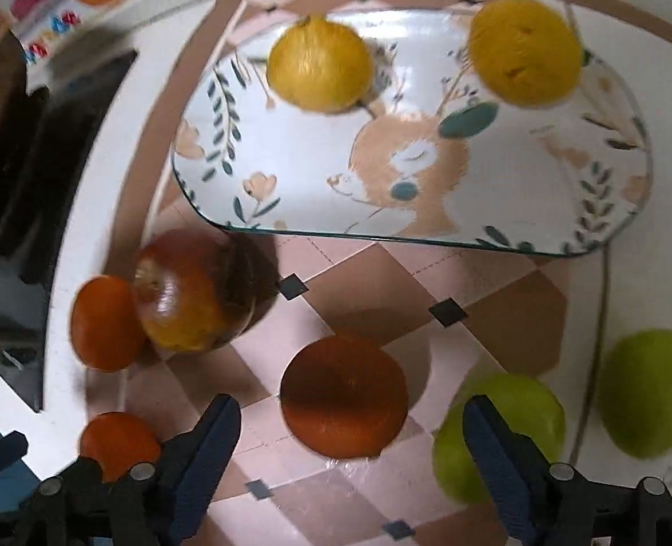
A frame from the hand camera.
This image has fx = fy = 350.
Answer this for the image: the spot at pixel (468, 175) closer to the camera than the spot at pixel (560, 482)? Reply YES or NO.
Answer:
NO
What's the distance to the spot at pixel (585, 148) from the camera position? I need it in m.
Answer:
0.147
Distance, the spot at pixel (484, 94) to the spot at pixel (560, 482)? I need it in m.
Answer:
0.191
